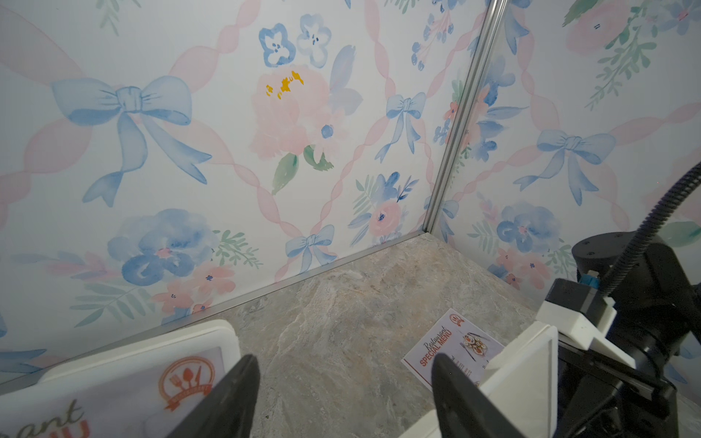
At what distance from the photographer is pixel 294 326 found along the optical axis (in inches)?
19.85

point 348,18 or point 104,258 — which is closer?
point 104,258

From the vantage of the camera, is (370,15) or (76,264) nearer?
(76,264)

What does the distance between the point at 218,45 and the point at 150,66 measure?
0.095m

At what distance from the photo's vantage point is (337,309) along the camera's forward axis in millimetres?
557

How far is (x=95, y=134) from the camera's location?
0.319 m

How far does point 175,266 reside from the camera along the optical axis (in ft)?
1.479

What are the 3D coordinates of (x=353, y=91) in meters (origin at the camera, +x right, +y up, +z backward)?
(0.006, 0.257, -0.536)

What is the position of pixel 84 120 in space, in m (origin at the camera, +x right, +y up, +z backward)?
(-0.338, 0.117, -0.308)

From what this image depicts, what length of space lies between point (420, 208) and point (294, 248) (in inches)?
19.23

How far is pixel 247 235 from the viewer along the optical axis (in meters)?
0.520

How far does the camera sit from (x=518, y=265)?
2.481 ft

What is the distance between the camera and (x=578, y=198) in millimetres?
620

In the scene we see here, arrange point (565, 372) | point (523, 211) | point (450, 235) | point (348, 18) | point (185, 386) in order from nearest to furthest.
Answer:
point (185, 386), point (565, 372), point (348, 18), point (523, 211), point (450, 235)

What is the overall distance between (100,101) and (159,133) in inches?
2.61

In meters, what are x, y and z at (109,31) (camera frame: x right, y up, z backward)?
(-0.290, 0.211, -0.294)

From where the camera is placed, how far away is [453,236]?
0.910m

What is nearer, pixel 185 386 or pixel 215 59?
pixel 185 386

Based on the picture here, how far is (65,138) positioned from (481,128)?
0.900m

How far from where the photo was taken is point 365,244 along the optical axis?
781 millimetres

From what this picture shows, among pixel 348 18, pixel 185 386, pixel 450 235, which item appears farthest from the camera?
pixel 450 235

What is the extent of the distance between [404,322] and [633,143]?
60.4 centimetres

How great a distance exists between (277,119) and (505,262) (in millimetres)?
764
